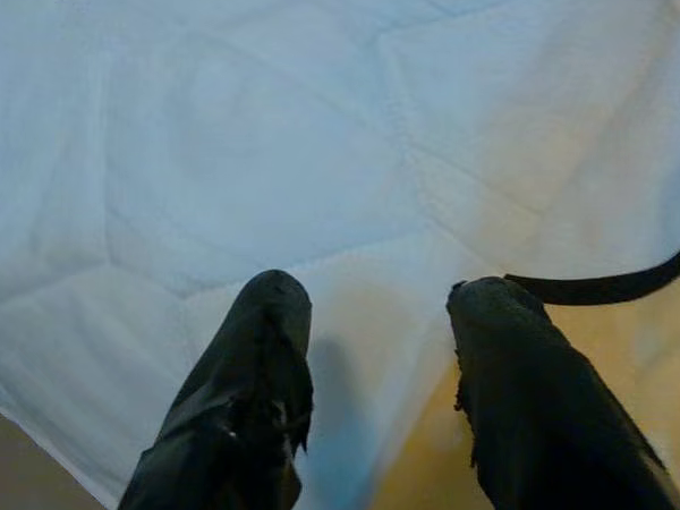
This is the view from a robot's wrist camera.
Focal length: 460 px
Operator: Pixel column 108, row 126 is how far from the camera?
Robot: approximately 18.4cm
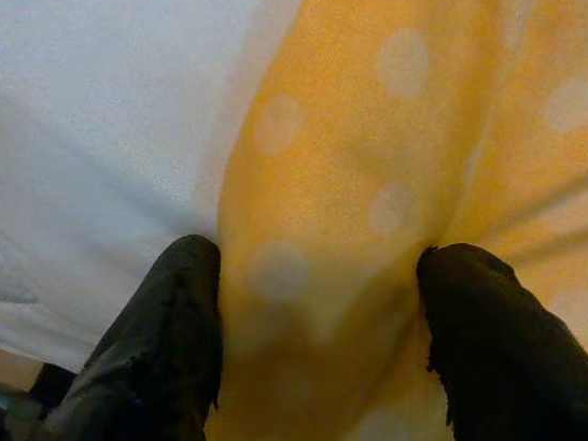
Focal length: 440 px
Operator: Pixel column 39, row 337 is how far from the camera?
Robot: approximately 13.3cm
